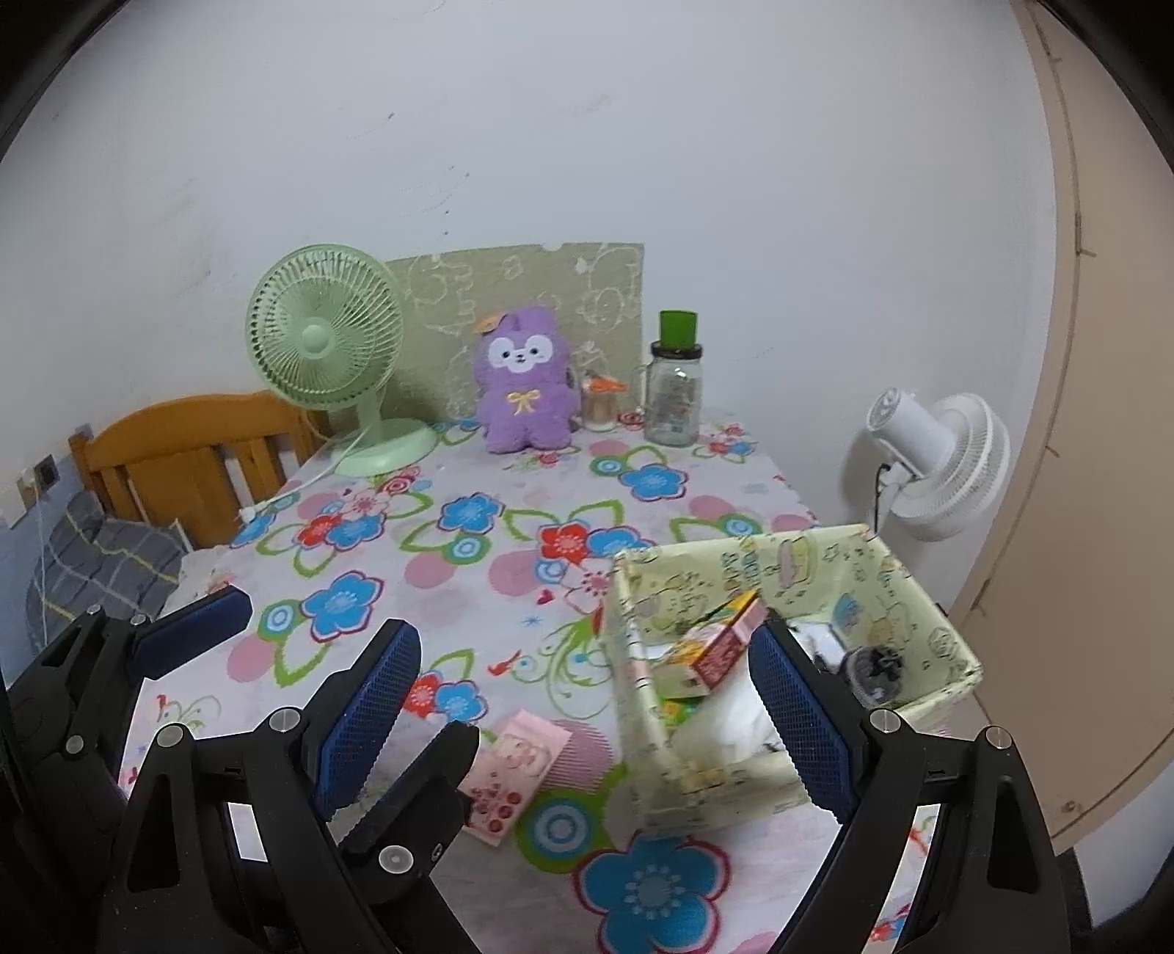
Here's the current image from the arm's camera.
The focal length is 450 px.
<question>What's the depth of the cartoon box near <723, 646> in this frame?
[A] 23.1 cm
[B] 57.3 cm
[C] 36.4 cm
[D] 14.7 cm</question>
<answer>A</answer>
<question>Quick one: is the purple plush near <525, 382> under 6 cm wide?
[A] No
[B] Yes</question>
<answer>A</answer>
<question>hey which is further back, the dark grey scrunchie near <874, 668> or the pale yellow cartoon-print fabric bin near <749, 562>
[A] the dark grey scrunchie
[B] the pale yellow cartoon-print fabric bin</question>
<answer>B</answer>
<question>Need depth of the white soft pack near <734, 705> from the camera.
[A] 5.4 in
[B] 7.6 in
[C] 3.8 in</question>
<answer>B</answer>
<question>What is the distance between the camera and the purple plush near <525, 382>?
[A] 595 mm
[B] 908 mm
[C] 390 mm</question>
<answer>A</answer>
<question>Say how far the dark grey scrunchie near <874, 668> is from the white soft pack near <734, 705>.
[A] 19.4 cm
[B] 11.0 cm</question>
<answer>B</answer>
